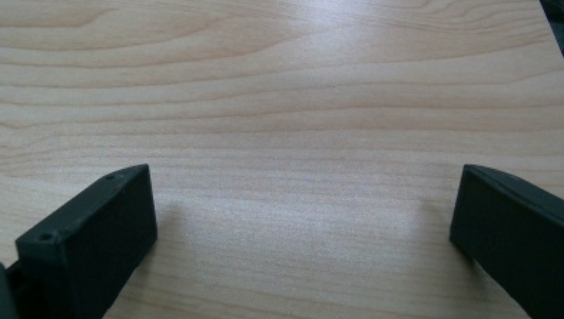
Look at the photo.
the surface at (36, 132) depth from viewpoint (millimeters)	112
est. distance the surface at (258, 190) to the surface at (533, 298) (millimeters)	73
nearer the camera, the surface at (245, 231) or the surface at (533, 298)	surface at (533, 298)
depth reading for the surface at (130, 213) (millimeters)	72
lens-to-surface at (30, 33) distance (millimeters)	133
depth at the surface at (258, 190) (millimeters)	103
